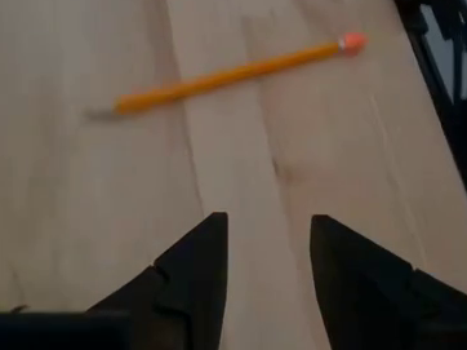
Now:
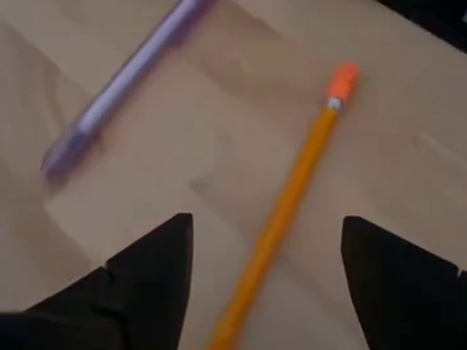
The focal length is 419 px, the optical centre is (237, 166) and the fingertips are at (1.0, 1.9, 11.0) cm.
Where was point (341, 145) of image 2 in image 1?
[328, 66]
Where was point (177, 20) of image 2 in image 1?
out of view
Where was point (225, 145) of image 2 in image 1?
[271, 19]
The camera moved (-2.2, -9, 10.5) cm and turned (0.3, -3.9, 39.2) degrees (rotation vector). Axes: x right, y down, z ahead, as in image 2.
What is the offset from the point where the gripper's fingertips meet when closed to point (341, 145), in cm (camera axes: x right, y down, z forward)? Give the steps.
Match in image 1: (328, 66)
Lens distortion: small
Without the rotation = (328, 66) rotated by (-0.3, 3.9, -39.2) degrees = (272, 22)
Disparity in y = 22 - 145 = -123 px
Pixels from centre = 22 - 166 = -144 px
Depth = (focal length * move down - pixels from centre * move ahead) / disparity = (419 * (-9) - (-144) * 10.5) / (-123) = (-3771 - (-1512)) / (-123) = -2259 / (-123) = 18.4 cm
Right of the camera = (x - centre x) * depth / focal length = (341 - 237) * 18.4 / 419 = 4.6 cm
Down from the camera = (y - centre y) * depth / focal length = (145 - 166) * 18.4 / 419 = -0.9 cm
Offset = (right, down, depth) - fingertips = (4.6, -0.9, 18.4) - (1.0, 1.9, 11.0) = (3.6, -2.8, 7.4) cm
Is that point where the fingertips would close? no
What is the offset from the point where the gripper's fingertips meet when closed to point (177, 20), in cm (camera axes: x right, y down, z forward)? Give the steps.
Match in image 1: out of view, so can't triangulate
Depth ≈ 21.2 cm
Right of the camera = (x - centre x) * depth / focal length = (177 - 237) * 21.2 / 419 = -3.0 cm
Down from the camera = (y - centre y) * depth / focal length = (20 - 166) * 21.2 / 419 = -7.4 cm
Offset = (right, down, depth) - fingertips = (-3.0, -7.4, 21.2) - (1.0, 1.9, 11.0) = (-4.0, -9.3, 10.2) cm
Is that point where the fingertips would close? no
